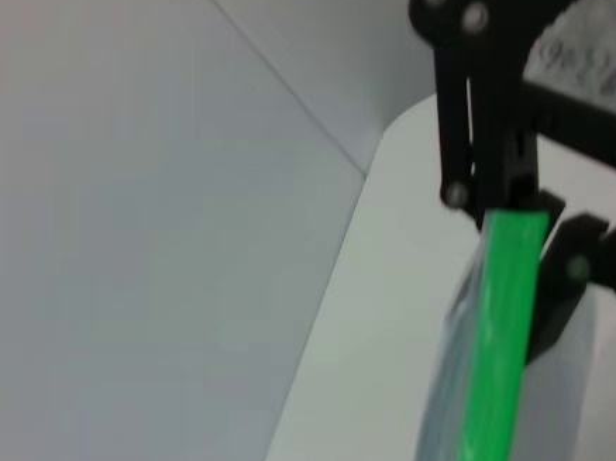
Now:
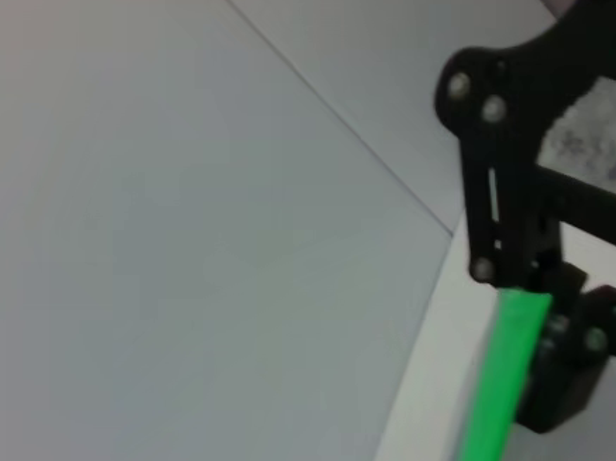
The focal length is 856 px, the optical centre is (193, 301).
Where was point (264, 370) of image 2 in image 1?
[177, 308]
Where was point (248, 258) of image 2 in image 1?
[164, 193]
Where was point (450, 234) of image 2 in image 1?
[363, 175]
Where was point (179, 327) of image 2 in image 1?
[91, 262]
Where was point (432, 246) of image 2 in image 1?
[345, 187]
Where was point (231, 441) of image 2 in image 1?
[143, 380]
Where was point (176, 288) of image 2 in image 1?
[89, 221]
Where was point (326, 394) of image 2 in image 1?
[239, 333]
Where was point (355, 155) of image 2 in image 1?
[274, 91]
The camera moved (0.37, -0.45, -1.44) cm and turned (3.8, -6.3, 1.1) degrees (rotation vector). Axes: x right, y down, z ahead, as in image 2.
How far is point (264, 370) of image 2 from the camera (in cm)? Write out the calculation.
Same point in image 1: (177, 308)
Lens distortion: small
Without the rotation = (177, 308) rotated by (-3.8, 6.3, -1.1) degrees = (272, 364)
Parallax in x = 272 - 264 = 8 px, too small to triangulate
Depth: about 49.2 cm
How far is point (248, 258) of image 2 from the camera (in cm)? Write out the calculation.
Same point in image 1: (164, 193)
Lens distortion: small
Without the rotation = (164, 193) rotated by (-3.8, 6.3, -1.1) degrees = (257, 250)
Parallax in x = 257 - 248 = 9 px, too small to triangulate
Depth: about 50.4 cm
